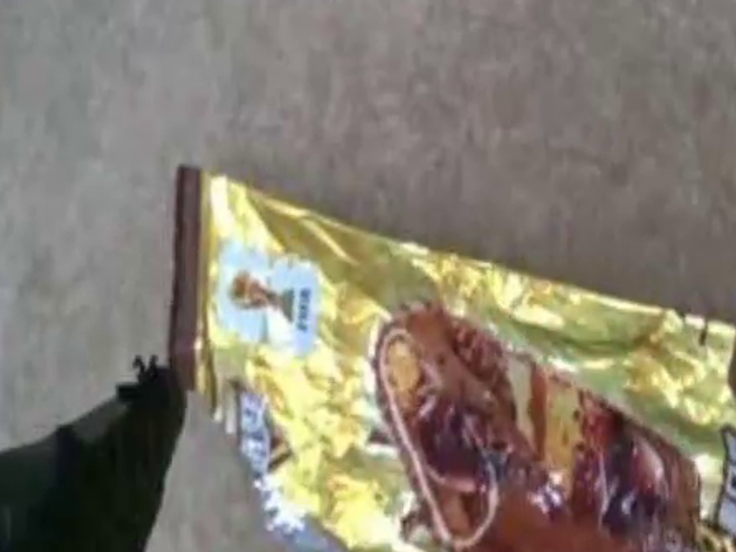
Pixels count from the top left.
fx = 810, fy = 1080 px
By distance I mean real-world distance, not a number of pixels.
Q: Measure the straight-line distance from the point at (635,547) to the point at (518,351). No need to be exact.
A: about 46 mm
Q: Report the point-to-point distance between the point at (38,417) and the point at (406,323). No need to be exact.
A: about 139 mm
Q: Who's closer to the camera, the point at (635,547) or the point at (38,417)?
A: the point at (635,547)
